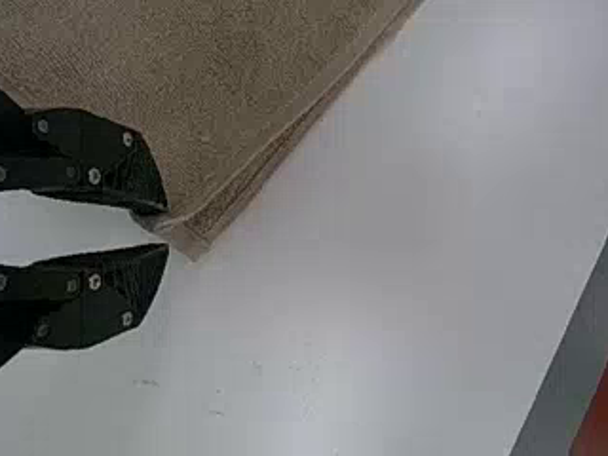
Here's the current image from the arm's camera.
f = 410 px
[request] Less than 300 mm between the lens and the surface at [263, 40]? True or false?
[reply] true
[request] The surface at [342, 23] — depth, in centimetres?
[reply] 26.1 cm
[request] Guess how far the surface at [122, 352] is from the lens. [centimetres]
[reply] 23.9 cm
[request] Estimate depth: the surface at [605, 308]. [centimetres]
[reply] 165.5 cm
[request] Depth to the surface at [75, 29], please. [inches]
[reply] 8.1 in
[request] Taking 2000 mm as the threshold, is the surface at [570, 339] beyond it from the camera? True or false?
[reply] false
